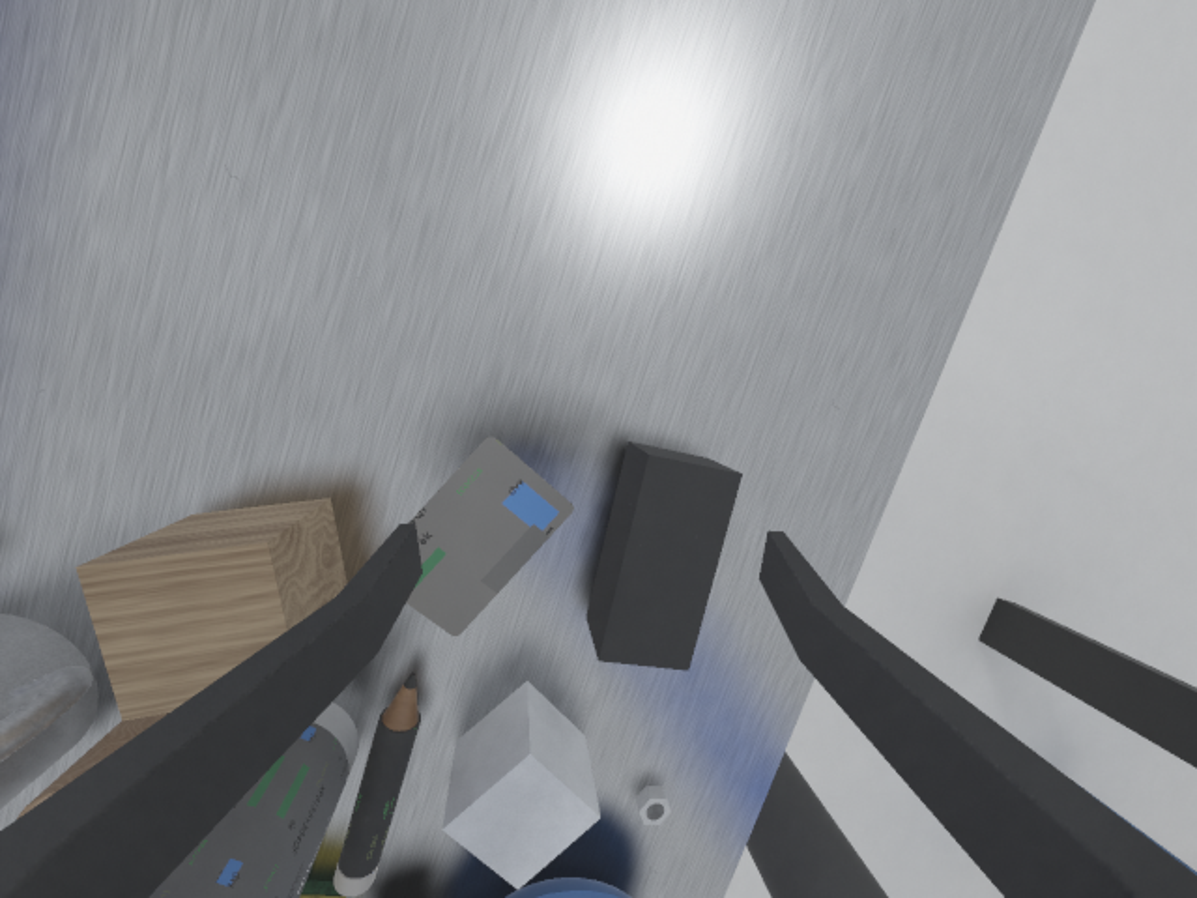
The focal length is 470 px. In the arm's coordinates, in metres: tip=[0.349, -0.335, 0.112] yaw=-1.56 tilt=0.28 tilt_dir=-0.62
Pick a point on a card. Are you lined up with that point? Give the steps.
Card: pixel (481, 534)
Where the gripper would land: (555, 466)
Offset right in the picture: about -0.035 m
Offset up in the picture: about -0.032 m
Picture right, in the arm's axes = (cos(yaw), sin(yaw)) = (cos(-1.56), sin(-1.56)) = (0.011, -1.000)
Picture up, in the arm's axes = (-sin(yaw), cos(yaw)) = (1.000, 0.011)
Move = offset right * picture right + offset up * picture up = -0.035 * (0.011, -1.000) + (-0.032) * (1.000, 0.011) = (-0.032, 0.035) m
Goal = tip + move = (0.349, -0.335) + (-0.032, 0.035) = (0.317, -0.300) m
Distance to move = sqrt((-0.032)^2 + 0.035^2) = 0.047 m
Lined up (within 0.02 m)? 0.047 >= 0.02, so no
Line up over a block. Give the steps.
Block: pixel (659, 556)
Where the gripper would land: (555, 466)
Offset right in the picture: about 0.041 m
Offset up in the picture: about -0.031 m
Picture right, in the arm's axes = (cos(yaw), sin(yaw)) = (cos(-1.56), sin(-1.56)) = (0.011, -1.000)
Picture up, in the arm's axes = (-sin(yaw), cos(yaw)) = (1.000, 0.011)
Move = offset right * picture right + offset up * picture up = 0.041 * (0.011, -1.000) + (-0.031) * (1.000, 0.011) = (-0.031, -0.041) m
Goal = tip + move = (0.349, -0.335) + (-0.031, -0.041) = (0.318, -0.376) m
Distance to move = sqrt((-0.031)^2 + (-0.041)^2) = 0.051 m
Lined up already (within 0.02 m)? 0.051 >= 0.02, so no
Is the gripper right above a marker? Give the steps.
Marker: pixel (378, 792)
Where the gripper would land: (555, 466)
Offset right in the picture: about -0.081 m
Offset up in the picture: about -0.146 m
Picture right, in the arm's axes = (cos(yaw), sin(yaw)) = (cos(-1.56), sin(-1.56)) = (0.011, -1.000)
Picture up, in the arm's axes = (-sin(yaw), cos(yaw)) = (1.000, 0.011)
Move = offset right * picture right + offset up * picture up = -0.081 * (0.011, -1.000) + (-0.146) * (1.000, 0.011) = (-0.147, 0.079) m
Goal = tip + move = (0.349, -0.335) + (-0.147, 0.079) = (0.202, -0.256) m
Distance to move = sqrt((-0.147)^2 + 0.079^2) = 0.167 m
Lined up (within 0.02 m)? 0.167 >= 0.02, so no
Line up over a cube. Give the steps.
Cube: pixel (520, 786)
Where the gripper would land: (555, 466)
Offset right in the picture: about -0.017 m
Offset up in the picture: about -0.125 m
Picture right, in the arm's axes = (cos(yaw), sin(yaw)) = (cos(-1.56), sin(-1.56)) = (0.011, -1.000)
Picture up, in the arm's axes = (-sin(yaw), cos(yaw)) = (1.000, 0.011)
Move = offset right * picture right + offset up * picture up = -0.017 * (0.011, -1.000) + (-0.125) * (1.000, 0.011) = (-0.125, 0.016) m
Goal = tip + move = (0.349, -0.335) + (-0.125, 0.016) = (0.224, -0.319) m
Distance to move = sqrt((-0.125)^2 + 0.016^2) = 0.126 m
Lined up already (within 0.02 m)? 0.126 >= 0.02, so no
